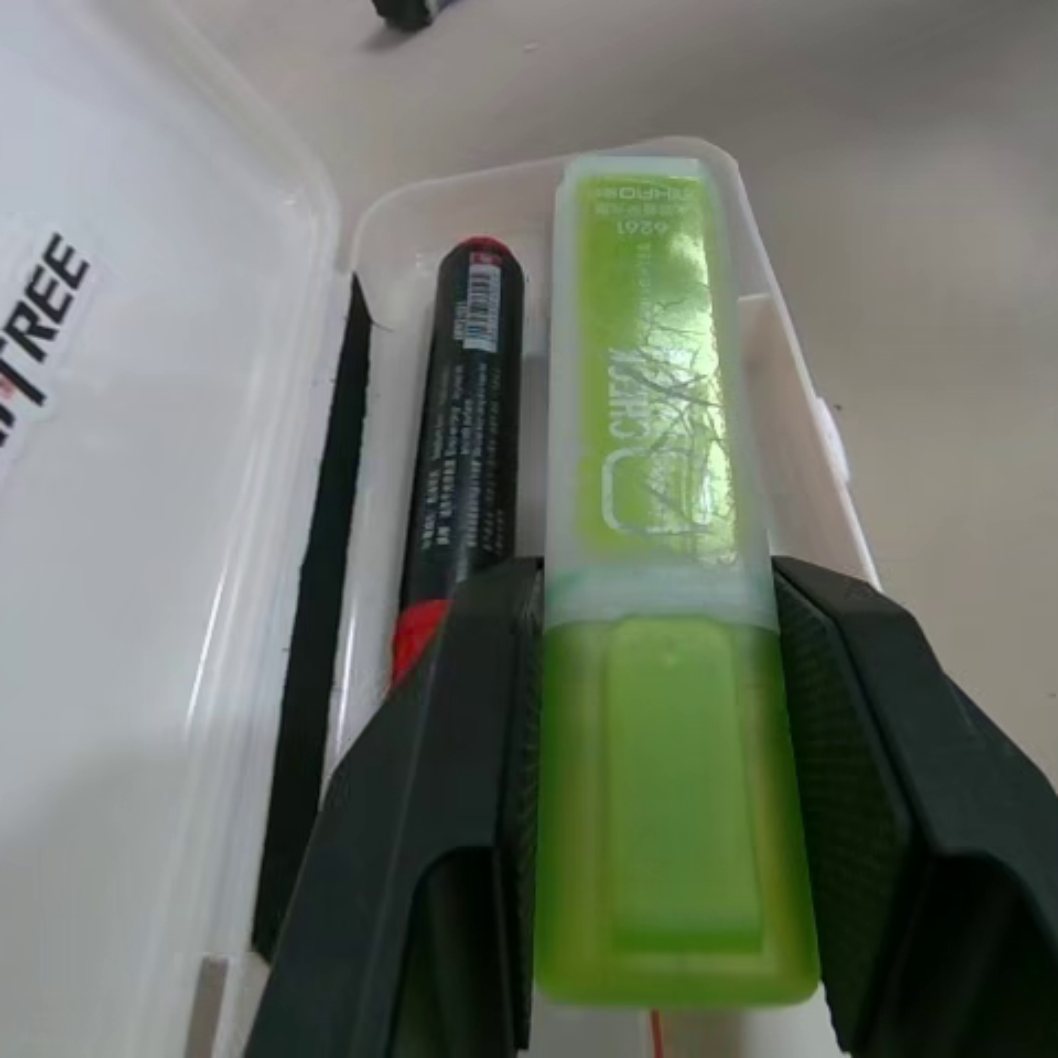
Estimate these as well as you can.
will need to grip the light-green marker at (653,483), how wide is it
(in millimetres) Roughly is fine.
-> 23 millimeters
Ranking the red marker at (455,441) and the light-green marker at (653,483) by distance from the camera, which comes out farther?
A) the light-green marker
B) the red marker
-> B
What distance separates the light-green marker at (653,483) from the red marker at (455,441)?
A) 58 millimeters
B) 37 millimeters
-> A
